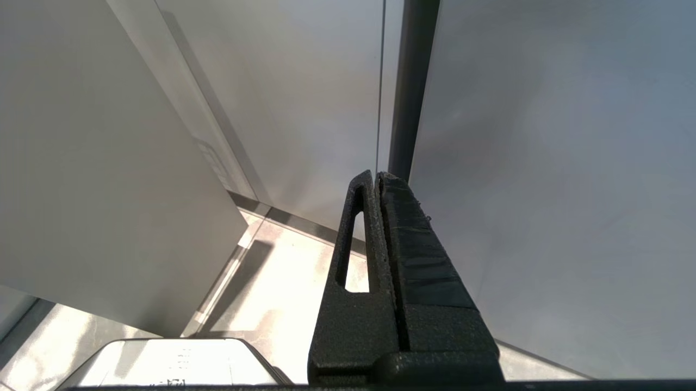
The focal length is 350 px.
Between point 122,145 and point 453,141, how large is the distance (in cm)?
39.5

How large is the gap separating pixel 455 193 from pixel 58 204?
0.443 meters

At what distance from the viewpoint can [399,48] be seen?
0.991 feet

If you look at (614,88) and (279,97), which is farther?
(279,97)

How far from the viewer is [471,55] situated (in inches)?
10.10

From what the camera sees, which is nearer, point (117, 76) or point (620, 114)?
point (620, 114)

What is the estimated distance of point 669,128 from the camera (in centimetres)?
23.1

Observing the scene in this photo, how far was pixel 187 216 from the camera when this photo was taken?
56.7 cm

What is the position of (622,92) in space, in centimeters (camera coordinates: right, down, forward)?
(18.0, -6.9, 22.7)

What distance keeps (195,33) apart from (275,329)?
52.2 centimetres

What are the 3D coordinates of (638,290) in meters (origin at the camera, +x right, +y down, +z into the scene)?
(0.308, 0.100, 0.369)

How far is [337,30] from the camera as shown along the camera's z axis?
322 mm

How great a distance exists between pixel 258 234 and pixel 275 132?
1.092 ft

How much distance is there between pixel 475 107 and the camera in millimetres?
289

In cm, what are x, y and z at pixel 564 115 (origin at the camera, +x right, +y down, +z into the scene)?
(16.0, -6.1, 25.8)

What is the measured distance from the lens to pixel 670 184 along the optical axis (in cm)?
26.0

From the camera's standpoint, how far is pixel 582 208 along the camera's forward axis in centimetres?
31.7

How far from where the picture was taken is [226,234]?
67.7 centimetres

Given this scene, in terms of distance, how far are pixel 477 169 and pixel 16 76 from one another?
450 mm

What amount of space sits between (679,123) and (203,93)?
0.550m
